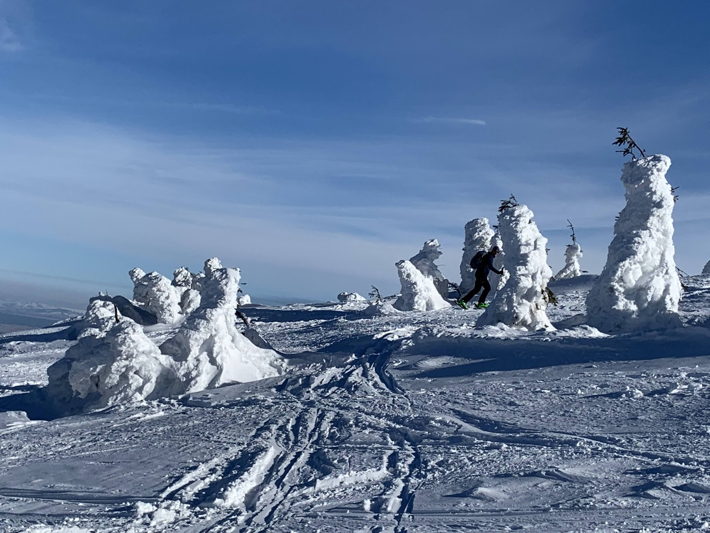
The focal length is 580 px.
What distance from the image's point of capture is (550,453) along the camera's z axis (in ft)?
21.4

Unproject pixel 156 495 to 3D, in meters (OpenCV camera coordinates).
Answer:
(-2.04, 2.35, 5.99)

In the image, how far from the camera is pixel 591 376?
996cm

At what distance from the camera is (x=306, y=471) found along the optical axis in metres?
6.61

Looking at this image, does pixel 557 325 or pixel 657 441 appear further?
pixel 557 325

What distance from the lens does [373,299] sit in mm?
32969

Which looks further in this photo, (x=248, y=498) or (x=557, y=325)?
(x=557, y=325)

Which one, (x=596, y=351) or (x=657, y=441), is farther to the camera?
(x=596, y=351)

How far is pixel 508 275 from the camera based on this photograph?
16.3m

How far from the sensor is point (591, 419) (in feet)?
25.4

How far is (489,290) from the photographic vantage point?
22844mm

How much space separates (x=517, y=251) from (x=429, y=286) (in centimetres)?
1035

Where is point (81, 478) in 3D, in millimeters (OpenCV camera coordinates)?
(-3205, 2479, 6836)

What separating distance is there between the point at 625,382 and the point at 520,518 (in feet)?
17.4

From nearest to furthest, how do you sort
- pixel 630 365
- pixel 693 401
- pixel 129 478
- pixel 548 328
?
pixel 129 478, pixel 693 401, pixel 630 365, pixel 548 328

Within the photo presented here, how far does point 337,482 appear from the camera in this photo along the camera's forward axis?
242 inches

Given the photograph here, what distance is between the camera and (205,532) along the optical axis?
16.3ft

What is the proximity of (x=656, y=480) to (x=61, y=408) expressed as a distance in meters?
11.3

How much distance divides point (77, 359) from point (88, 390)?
743 mm

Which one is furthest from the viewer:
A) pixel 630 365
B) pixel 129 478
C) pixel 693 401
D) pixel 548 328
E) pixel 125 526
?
pixel 548 328

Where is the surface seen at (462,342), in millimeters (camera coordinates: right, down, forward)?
(2437, 1725, 13211)

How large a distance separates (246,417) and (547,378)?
17.1 feet

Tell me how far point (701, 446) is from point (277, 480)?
4.64m
